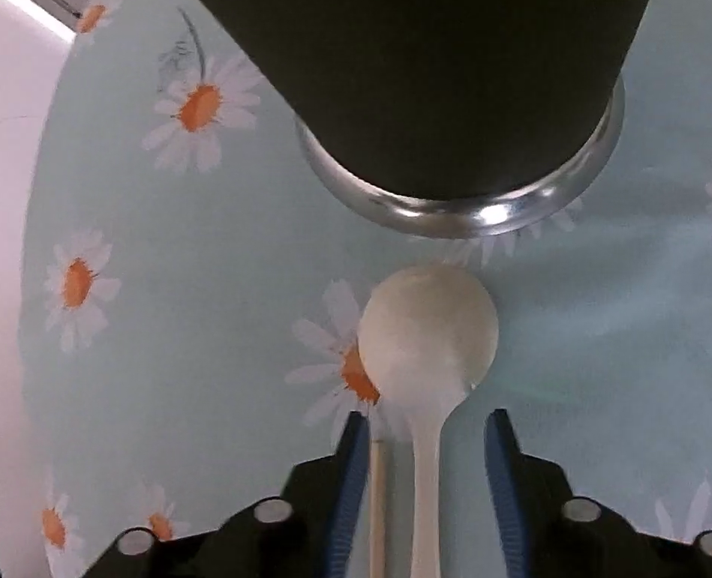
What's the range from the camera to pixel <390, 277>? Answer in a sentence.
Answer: From where the picture was taken, pixel <390, 277> is about 145 millimeters away.
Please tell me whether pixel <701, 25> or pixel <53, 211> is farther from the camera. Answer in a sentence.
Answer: Seen from the camera, of pixel <701, 25> and pixel <53, 211> the further one is pixel <53, 211>.
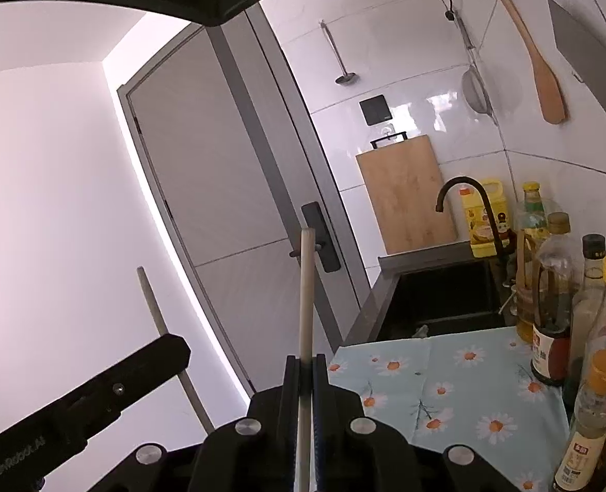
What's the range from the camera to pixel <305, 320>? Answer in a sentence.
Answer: From where the picture was taken, pixel <305, 320> is about 125 millimeters away.
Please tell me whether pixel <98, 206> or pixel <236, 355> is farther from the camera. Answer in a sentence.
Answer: Seen from the camera, of pixel <98, 206> and pixel <236, 355> the further one is pixel <236, 355>.
